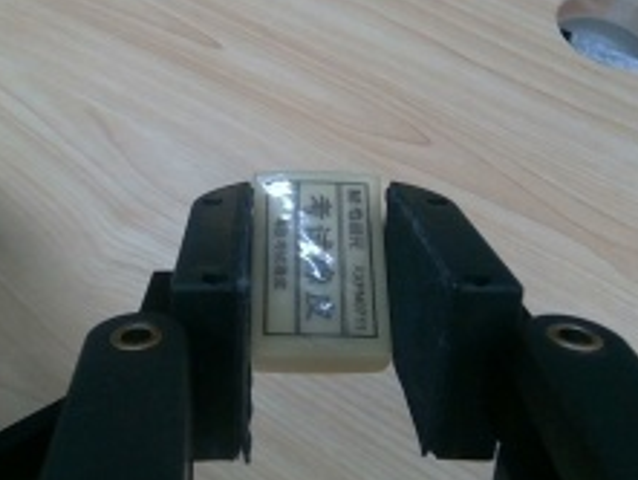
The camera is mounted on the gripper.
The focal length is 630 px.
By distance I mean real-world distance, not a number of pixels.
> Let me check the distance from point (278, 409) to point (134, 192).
about 95mm
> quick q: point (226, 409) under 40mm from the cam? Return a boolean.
false
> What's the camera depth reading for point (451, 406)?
about 80mm
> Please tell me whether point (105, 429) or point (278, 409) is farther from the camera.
point (278, 409)
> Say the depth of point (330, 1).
about 284mm
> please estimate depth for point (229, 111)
about 249mm
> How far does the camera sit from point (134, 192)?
about 228mm
